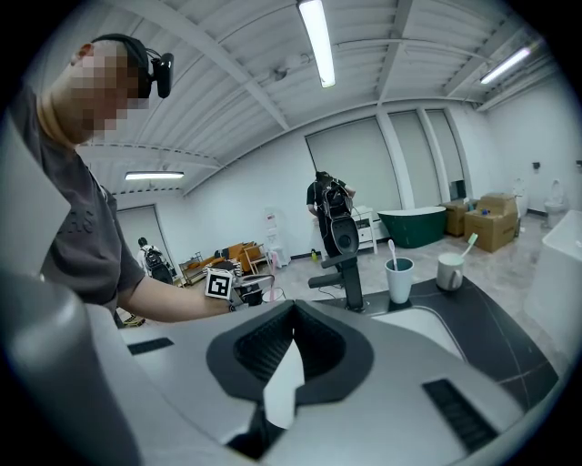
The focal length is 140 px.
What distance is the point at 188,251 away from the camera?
11.862 ft

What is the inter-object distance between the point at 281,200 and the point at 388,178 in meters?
2.299

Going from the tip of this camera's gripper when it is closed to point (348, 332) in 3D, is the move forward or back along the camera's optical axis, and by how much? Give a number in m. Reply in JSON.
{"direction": "back", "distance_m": 0.043}

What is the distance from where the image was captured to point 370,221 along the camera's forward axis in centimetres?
206.8

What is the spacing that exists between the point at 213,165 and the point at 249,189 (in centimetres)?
106.5

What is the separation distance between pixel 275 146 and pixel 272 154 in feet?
0.568

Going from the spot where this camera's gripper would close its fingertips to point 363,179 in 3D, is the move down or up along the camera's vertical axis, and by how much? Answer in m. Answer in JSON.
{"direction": "up", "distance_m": 1.136}

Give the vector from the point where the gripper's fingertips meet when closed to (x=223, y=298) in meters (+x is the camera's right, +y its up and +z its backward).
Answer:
(-0.176, -0.113, -0.205)

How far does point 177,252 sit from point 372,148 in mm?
5583

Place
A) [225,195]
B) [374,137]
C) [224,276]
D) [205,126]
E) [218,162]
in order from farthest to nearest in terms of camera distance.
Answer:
1. [225,195]
2. [218,162]
3. [374,137]
4. [205,126]
5. [224,276]

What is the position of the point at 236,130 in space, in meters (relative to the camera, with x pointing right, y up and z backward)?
(-1.081, 1.938, -2.113)

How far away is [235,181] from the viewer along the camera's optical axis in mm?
3155

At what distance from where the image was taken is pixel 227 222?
11.443 ft

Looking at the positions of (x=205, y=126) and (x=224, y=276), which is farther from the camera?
(x=205, y=126)

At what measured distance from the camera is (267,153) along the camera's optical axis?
2.791 meters

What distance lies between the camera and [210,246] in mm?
3882

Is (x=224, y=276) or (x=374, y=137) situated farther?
(x=374, y=137)

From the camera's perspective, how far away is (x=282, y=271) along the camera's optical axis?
8.760 feet

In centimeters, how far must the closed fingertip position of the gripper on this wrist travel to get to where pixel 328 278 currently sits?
31.3

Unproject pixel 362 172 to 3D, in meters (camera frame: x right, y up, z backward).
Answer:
(1.364, 1.228, -2.458)

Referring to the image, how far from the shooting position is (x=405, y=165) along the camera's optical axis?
6.728ft

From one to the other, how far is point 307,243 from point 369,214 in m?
1.429

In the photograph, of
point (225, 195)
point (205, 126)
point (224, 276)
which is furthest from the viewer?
point (225, 195)

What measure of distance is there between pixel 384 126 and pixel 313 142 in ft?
4.862

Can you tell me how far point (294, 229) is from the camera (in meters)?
3.025

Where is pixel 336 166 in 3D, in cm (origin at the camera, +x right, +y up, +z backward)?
(84.9, 137.9, -257.4)

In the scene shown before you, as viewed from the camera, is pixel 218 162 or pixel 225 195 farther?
pixel 225 195
